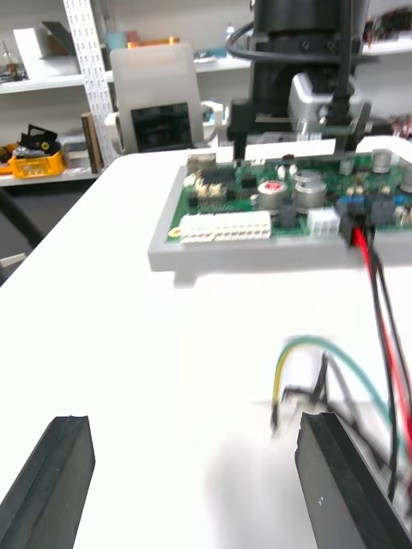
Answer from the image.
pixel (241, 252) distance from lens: 7.2 inches
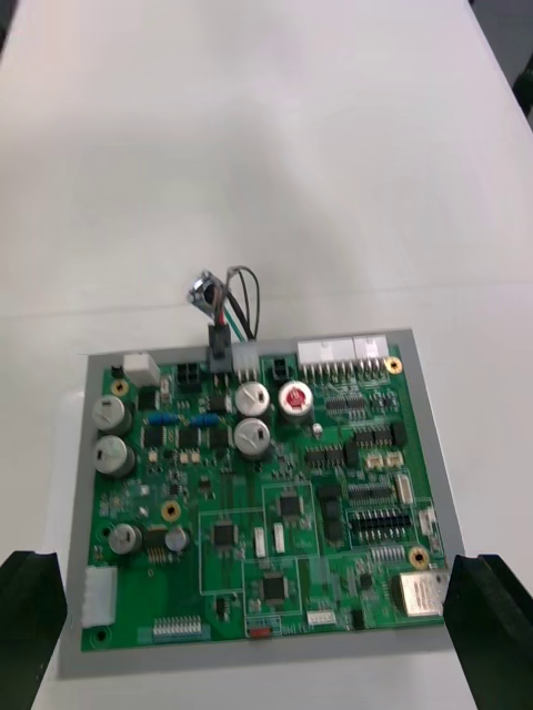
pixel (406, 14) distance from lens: 25.6 inches
